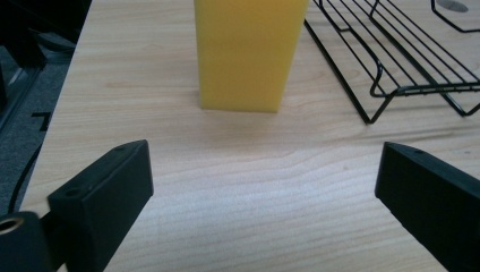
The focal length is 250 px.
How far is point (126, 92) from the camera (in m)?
0.221
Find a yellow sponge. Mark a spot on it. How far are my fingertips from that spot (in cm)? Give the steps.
Where the fingertips would meet: at (262, 150), depth ≈ 11.2 cm
Yellow sponge: at (247, 28), depth ≈ 15.8 cm
Forward = object depth - fingertip depth = 15.8 - 11.2 = 4.6 cm
Right of the fingertips ≈ -0.5 cm
Down from the fingertips ≈ -7.6 cm
Straight-line distance = √(forward² + right² + down²) = √(4.6² + (-0.5)² + (-7.6)²) = 8.9 cm
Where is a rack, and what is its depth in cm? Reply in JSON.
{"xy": [375, 28], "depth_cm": 33.5}
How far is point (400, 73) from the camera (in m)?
0.277
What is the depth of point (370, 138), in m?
0.213
